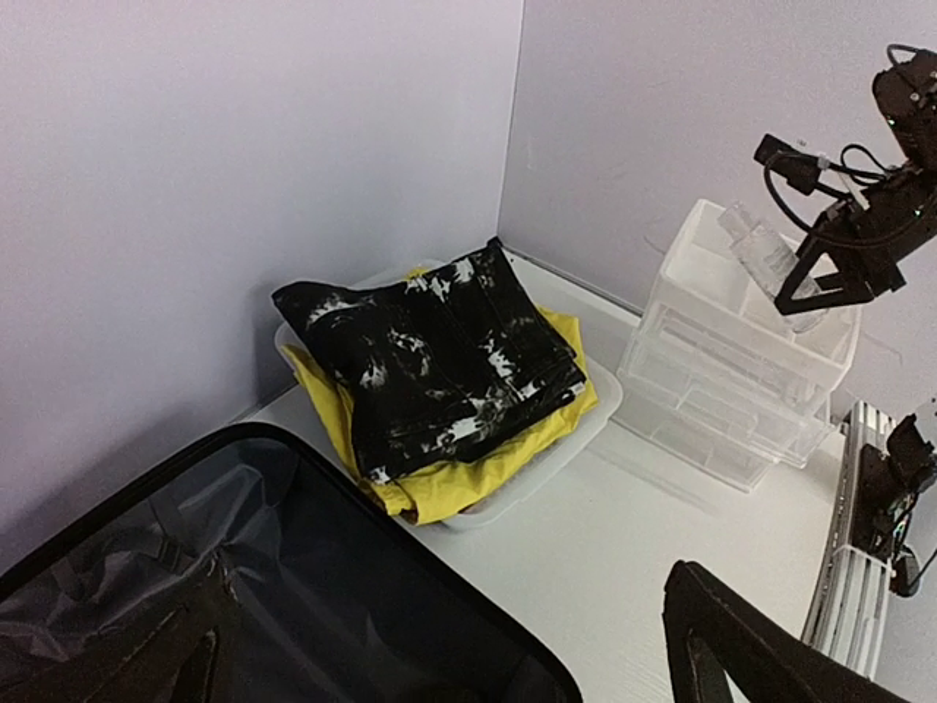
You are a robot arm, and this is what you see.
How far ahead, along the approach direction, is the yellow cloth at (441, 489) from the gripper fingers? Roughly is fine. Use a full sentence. The forward offset of the yellow cloth at (441, 489) from the gripper's fingertips along the gripper's axis is 26 centimeters.
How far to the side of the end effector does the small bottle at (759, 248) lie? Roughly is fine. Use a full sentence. Measured sideways from the fingers, the position of the small bottle at (759, 248) is 24 centimeters to the right.
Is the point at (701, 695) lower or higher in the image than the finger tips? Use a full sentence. The point at (701, 695) is lower in the image.
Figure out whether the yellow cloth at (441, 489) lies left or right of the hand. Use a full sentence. In this image, the yellow cloth at (441, 489) sits on the gripper's left.
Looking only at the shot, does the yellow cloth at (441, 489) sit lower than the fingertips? No.
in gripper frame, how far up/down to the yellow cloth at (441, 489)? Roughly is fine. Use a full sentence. The TCP, moving up or down in the end effector's frame to center on the yellow cloth at (441, 489), needs to go 20 centimeters down.
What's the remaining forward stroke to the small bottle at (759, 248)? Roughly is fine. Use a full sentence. To be level with the small bottle at (759, 248), the gripper must still advance 28 centimeters.
